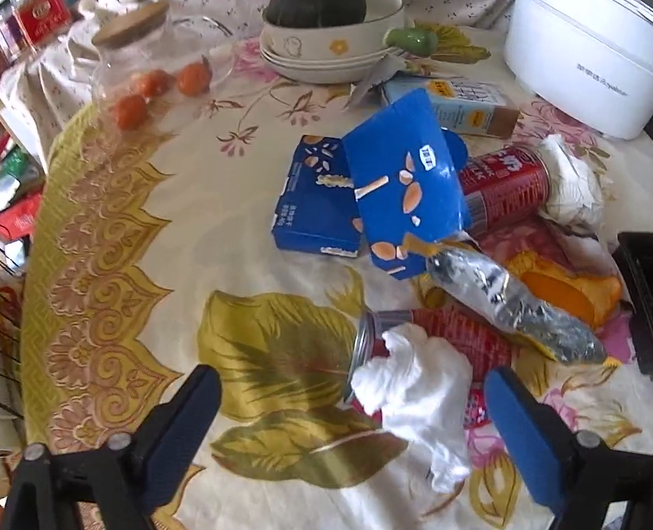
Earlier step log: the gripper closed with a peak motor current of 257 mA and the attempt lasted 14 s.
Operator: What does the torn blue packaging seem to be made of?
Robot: It seems to be made of thin printed cardboard.
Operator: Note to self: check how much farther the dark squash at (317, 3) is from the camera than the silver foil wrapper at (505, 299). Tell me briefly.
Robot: 12 cm farther.
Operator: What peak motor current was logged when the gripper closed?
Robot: 257 mA
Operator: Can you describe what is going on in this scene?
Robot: A gripper with two dark jaws reaches over a table covered with a floral cloth. On the table are red cans, crumpled white tissues, a torn blue box and a silver wrapper. Bowls, a glass jar and a white appliance or pot stand toward the back.
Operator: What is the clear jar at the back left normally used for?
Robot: It is normally used for storing food or other small items.
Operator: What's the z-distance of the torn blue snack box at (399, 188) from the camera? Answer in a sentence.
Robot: The torn blue snack box at (399, 188) sits about 19 cm away.
